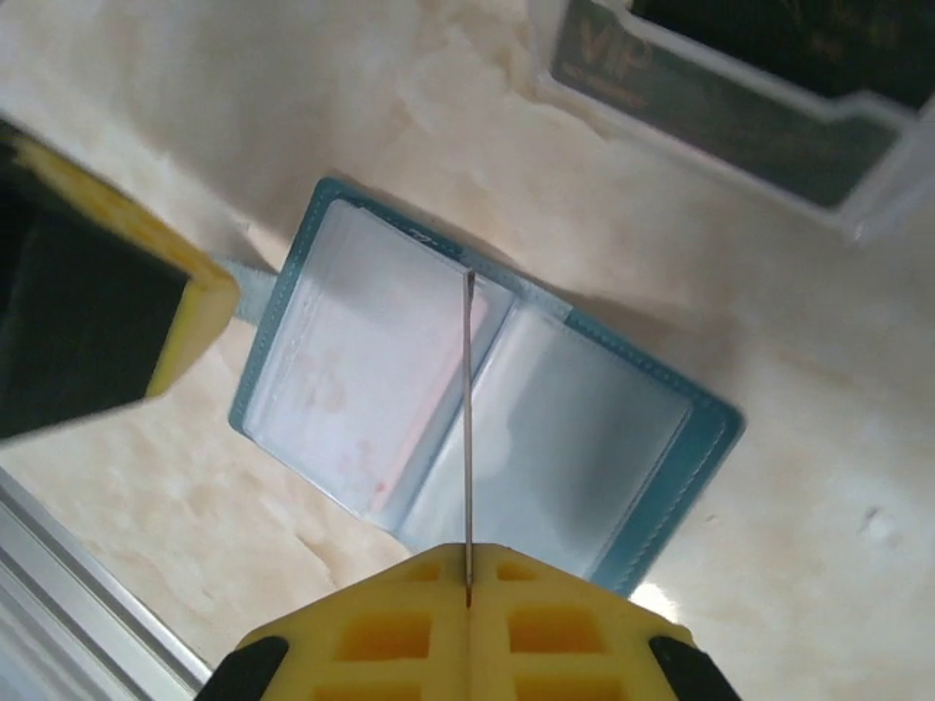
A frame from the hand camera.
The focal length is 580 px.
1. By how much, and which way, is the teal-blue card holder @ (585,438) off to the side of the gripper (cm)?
3.7 to the right
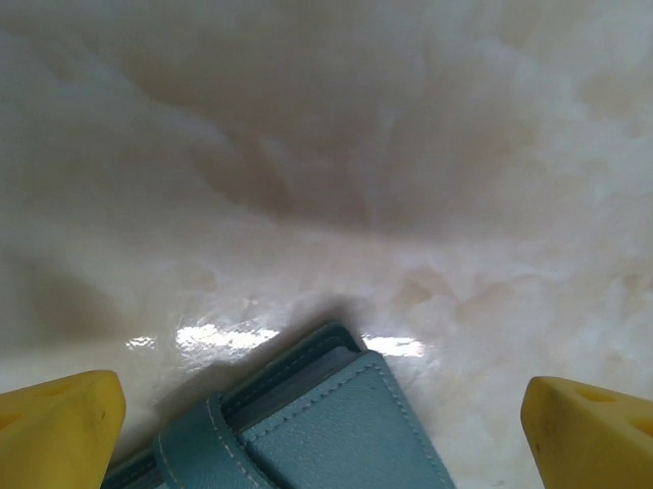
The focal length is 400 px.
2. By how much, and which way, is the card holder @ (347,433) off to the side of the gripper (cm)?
0.7 to the right
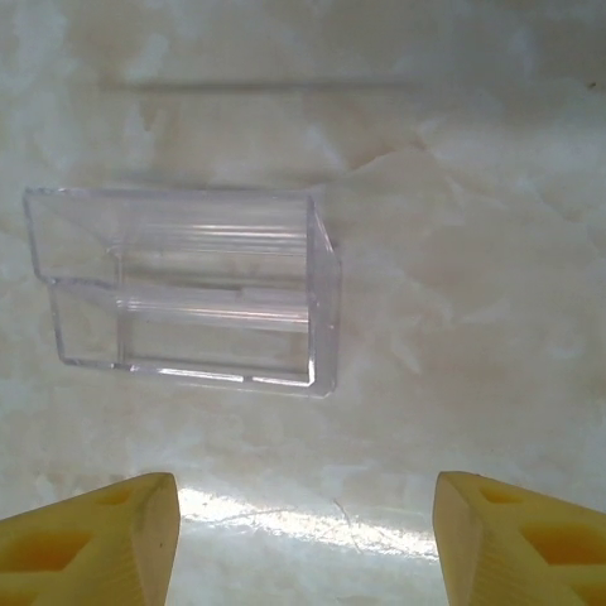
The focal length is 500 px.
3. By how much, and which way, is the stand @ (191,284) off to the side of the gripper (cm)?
5.2 to the left
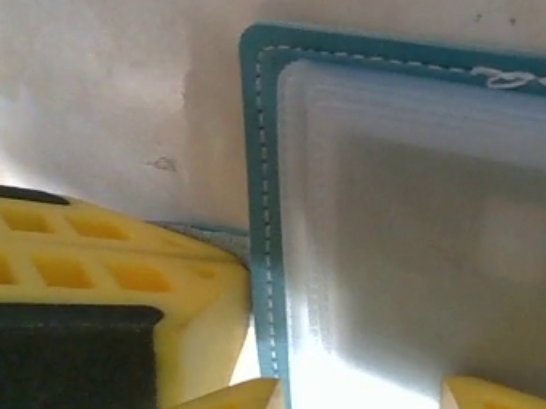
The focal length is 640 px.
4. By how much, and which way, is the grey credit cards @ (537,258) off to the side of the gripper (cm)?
2.4 to the right
